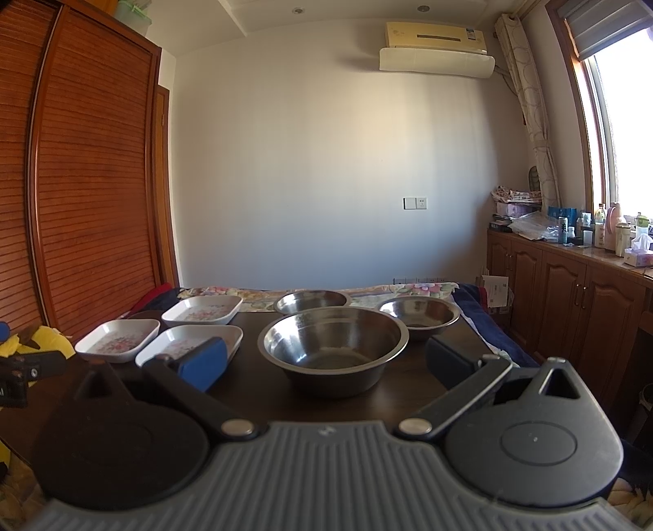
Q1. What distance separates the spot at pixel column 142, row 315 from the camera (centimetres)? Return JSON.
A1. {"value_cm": 57.1}

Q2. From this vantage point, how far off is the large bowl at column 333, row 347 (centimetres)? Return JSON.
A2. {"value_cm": 40.1}

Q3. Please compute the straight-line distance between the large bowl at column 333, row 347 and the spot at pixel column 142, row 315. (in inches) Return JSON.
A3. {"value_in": 17.8}

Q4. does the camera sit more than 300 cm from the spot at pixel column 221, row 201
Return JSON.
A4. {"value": false}

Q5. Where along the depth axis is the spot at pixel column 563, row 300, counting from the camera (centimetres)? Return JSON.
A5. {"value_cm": 116.5}

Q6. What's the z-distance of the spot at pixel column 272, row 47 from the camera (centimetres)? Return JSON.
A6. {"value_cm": 195.1}

